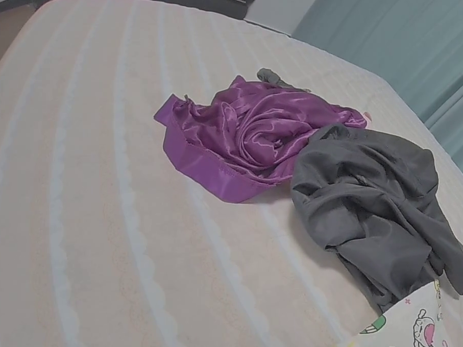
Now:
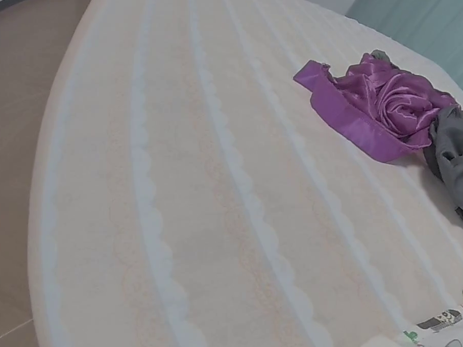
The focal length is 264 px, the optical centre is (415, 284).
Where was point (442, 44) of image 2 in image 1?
[390, 56]
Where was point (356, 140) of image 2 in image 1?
[205, 181]
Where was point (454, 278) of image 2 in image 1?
[303, 341]
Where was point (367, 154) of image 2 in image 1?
[216, 197]
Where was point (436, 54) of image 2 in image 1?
[384, 67]
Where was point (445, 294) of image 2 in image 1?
out of view
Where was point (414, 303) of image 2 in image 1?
out of view
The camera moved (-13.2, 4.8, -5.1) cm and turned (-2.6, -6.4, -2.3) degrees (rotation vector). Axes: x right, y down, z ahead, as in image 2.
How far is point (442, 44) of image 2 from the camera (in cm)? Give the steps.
Same point in image 1: (390, 56)
Lens distortion: too large to triangulate
Depth ≈ 135.5 cm
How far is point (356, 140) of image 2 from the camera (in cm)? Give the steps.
Same point in image 1: (205, 181)
Lens distortion: too large to triangulate
Depth ≈ 30.6 cm
